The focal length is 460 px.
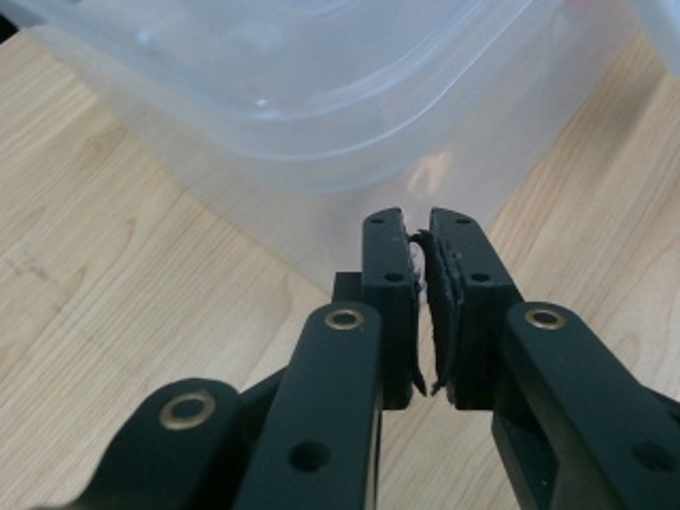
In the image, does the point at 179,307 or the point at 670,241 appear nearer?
the point at 670,241

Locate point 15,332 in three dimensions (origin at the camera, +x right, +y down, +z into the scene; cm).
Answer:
(-15.0, 3.6, 22.9)

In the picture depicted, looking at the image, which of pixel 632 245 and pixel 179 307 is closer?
pixel 632 245

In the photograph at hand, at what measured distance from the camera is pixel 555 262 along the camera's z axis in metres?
0.180

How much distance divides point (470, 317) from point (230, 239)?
0.164m

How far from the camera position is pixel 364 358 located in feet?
0.214

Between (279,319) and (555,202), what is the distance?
0.129 meters

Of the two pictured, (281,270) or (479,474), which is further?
(281,270)

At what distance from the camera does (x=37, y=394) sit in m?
0.209

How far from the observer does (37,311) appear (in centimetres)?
23.3

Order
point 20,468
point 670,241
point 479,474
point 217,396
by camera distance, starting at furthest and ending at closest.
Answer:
1. point 20,468
2. point 670,241
3. point 479,474
4. point 217,396

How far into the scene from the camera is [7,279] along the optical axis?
0.248 m

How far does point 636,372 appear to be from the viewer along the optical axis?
0.499 feet

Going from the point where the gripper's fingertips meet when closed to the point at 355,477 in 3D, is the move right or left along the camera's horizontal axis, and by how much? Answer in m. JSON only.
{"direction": "left", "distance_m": 0.019}

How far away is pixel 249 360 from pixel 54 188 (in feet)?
0.561

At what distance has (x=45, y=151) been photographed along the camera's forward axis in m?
0.295

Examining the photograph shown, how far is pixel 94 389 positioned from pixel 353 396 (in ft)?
0.599

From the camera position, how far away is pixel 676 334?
6.09 inches

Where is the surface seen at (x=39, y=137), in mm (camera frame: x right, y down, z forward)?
(-186, -74, 304)

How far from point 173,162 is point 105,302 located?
0.262 ft

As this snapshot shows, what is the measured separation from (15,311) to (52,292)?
0.018 metres

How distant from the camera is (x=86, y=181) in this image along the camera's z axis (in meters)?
0.272

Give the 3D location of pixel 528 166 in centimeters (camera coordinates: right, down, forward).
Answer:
(8.7, -4.1, 20.5)

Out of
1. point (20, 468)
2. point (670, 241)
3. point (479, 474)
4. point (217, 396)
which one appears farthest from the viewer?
point (20, 468)

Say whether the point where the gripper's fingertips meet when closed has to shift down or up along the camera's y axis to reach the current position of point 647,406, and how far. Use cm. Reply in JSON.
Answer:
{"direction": "down", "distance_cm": 1.7}

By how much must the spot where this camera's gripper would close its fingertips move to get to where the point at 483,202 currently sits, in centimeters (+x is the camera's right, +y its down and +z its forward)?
(4.4, -2.5, 9.1)

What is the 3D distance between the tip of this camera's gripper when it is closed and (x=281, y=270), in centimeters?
11.0
